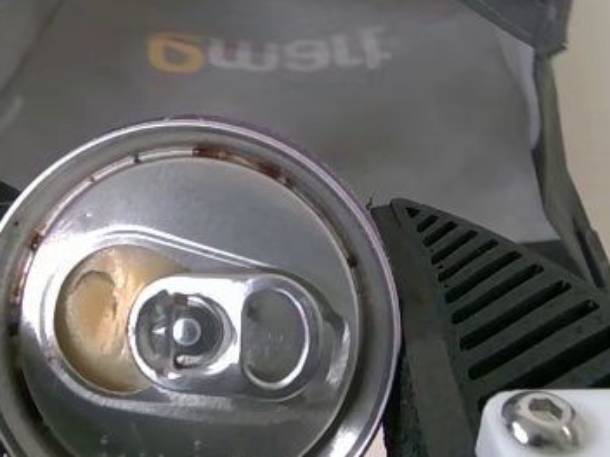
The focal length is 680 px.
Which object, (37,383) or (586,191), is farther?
(586,191)

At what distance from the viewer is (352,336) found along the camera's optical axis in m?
0.09

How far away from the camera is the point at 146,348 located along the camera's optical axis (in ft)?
0.28

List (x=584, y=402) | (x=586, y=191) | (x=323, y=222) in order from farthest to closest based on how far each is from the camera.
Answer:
(x=586, y=191), (x=323, y=222), (x=584, y=402)

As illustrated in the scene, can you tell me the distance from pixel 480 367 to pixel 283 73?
0.38 meters

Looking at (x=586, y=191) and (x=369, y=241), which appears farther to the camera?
(x=586, y=191)

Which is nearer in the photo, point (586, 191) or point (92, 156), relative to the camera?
point (92, 156)

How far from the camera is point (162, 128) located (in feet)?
0.29

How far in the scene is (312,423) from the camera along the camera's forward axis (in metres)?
0.09

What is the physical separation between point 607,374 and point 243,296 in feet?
0.14

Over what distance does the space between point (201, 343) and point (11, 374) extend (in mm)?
25

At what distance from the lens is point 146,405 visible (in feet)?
0.28

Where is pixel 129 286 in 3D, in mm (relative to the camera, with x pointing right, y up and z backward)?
(-23, -7, -87)

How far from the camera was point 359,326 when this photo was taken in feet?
0.29

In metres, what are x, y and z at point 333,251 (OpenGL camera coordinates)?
(0.004, -0.003, -0.090)

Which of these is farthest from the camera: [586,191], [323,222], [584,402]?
[586,191]

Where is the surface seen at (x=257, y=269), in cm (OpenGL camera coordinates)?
(-0.6, -0.5, -8.9)

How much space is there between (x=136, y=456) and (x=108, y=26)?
1.376 feet

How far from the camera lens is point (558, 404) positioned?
6.8 centimetres

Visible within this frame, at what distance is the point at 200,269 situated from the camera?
0.289ft

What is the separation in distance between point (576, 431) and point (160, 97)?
395 millimetres

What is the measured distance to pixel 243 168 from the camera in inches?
3.53

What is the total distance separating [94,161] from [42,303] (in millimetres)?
20
